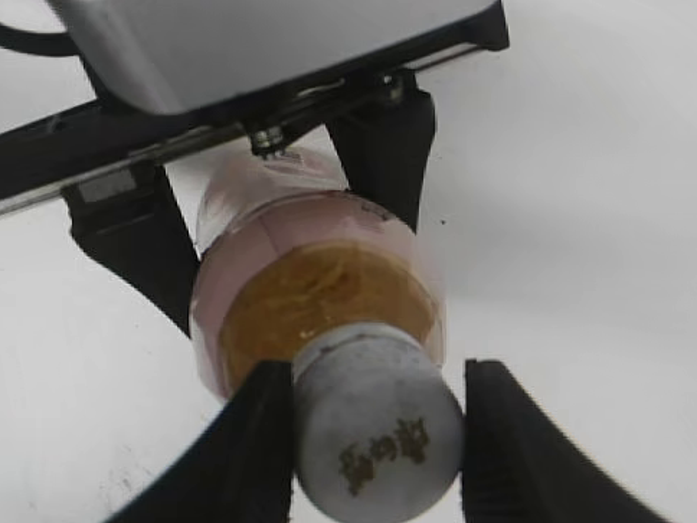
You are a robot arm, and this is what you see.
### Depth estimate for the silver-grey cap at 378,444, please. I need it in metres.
That's 0.102 metres.

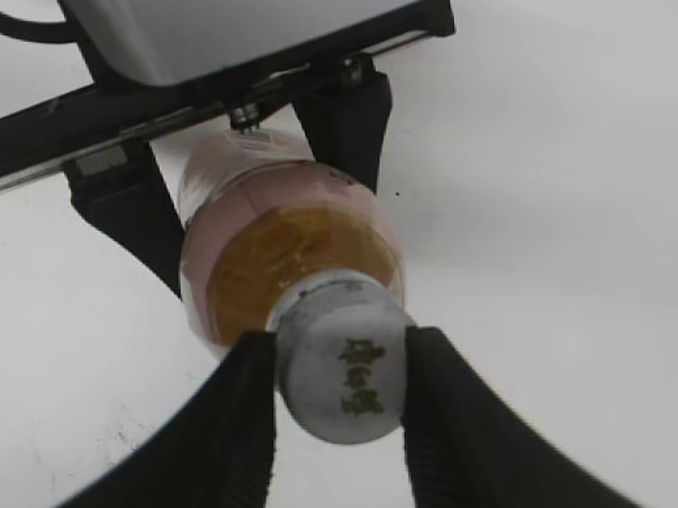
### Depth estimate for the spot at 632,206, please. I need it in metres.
That's 0.364 metres.

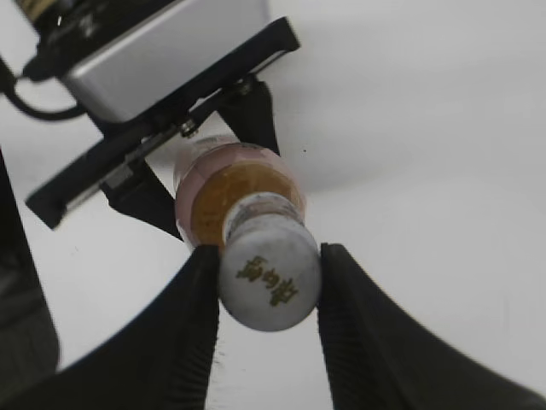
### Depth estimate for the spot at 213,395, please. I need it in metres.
That's 0.366 metres.

